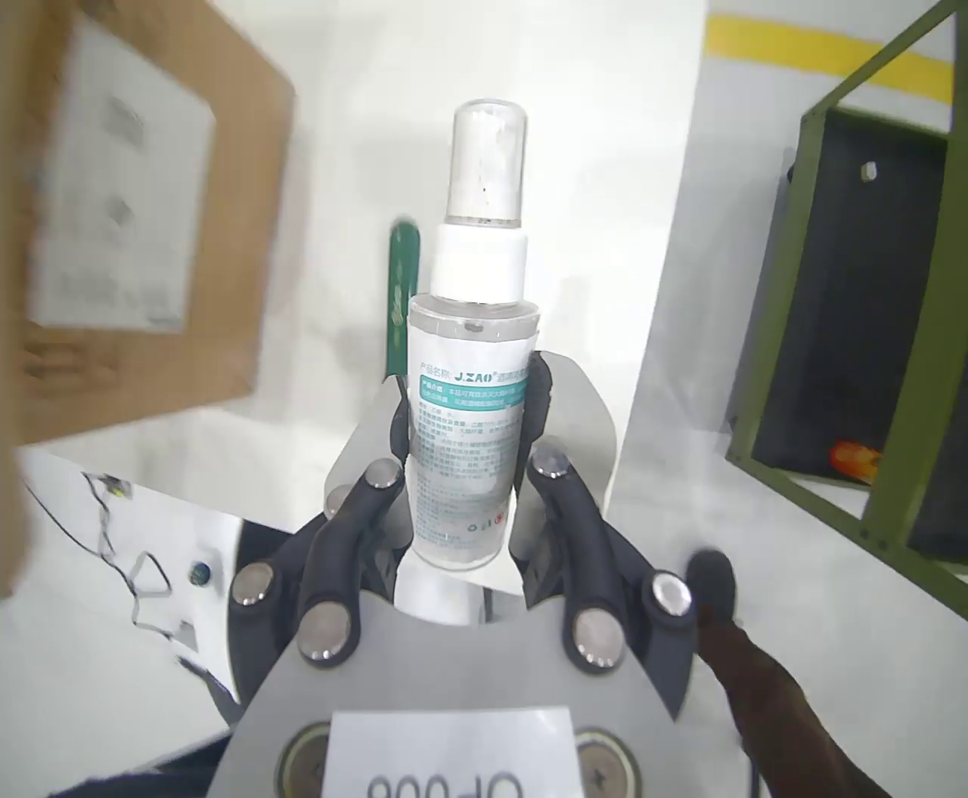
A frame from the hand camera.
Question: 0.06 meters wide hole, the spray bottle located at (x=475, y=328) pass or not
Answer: yep

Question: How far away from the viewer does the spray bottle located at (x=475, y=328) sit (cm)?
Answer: Depth: 9.6 centimeters.

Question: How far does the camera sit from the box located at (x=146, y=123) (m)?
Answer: It's 0.156 meters away.

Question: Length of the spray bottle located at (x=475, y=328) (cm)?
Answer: I'd put the spray bottle located at (x=475, y=328) at 14.4 centimeters.

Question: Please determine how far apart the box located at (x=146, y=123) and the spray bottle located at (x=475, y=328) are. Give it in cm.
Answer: Roughly 19.6 centimeters in a straight line.

